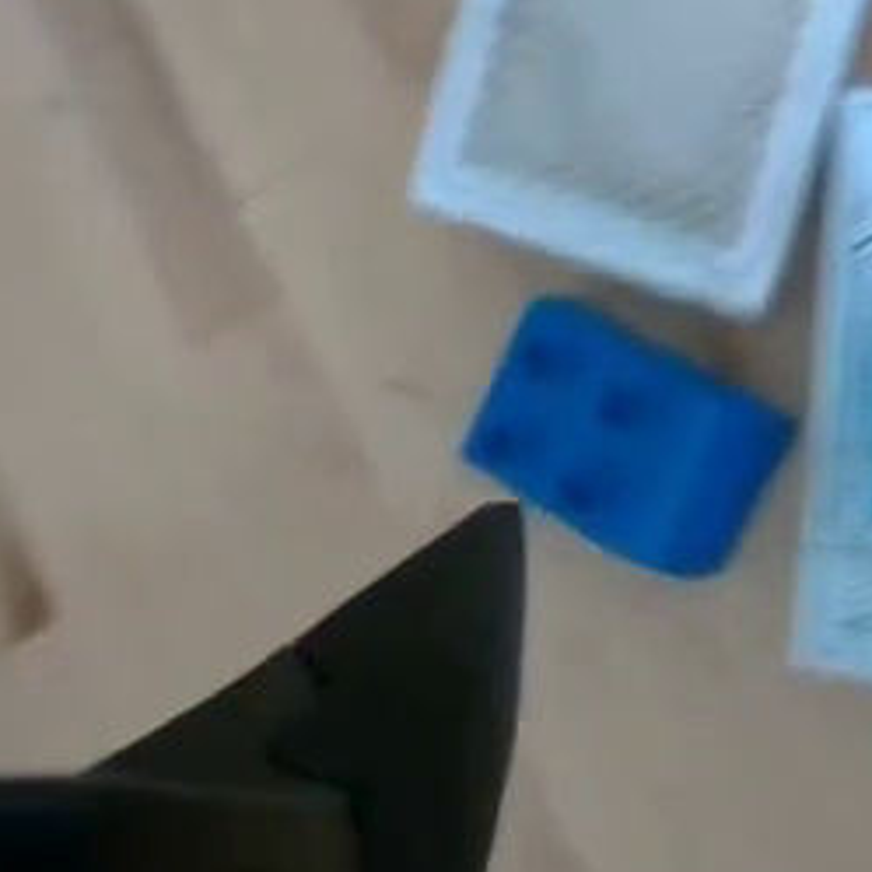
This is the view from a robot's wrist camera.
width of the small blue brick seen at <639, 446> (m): 0.032
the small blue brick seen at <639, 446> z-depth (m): 0.184
